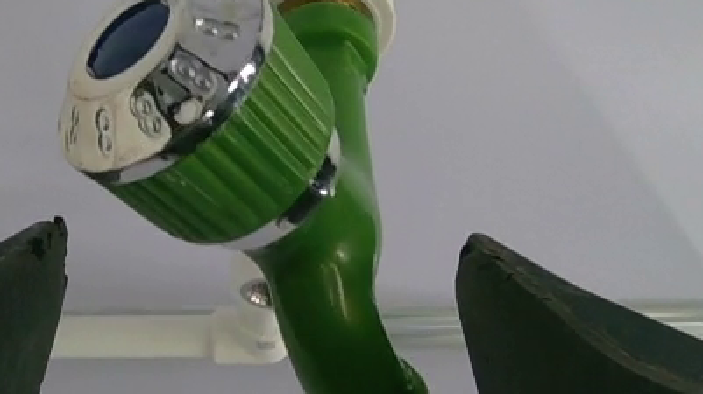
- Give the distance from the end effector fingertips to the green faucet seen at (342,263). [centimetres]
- 3.1 cm.
